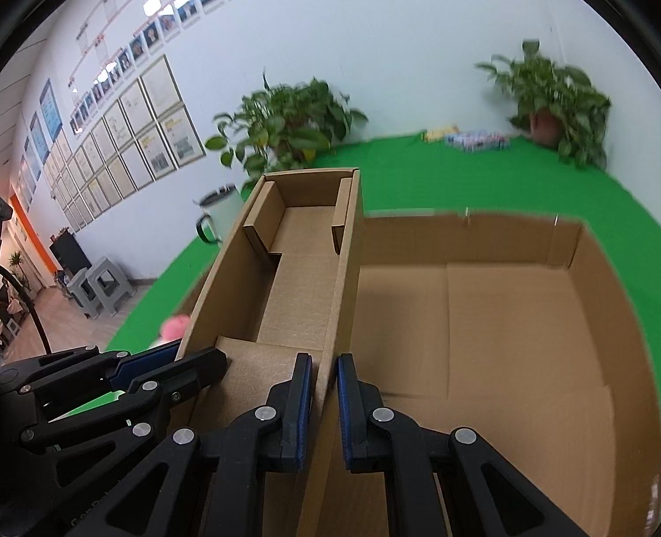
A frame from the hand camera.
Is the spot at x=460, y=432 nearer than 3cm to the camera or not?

no

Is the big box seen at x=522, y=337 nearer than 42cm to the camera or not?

yes

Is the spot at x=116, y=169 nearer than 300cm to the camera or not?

yes

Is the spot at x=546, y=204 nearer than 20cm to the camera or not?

no

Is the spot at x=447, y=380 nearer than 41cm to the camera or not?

yes

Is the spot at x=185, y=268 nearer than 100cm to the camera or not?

yes

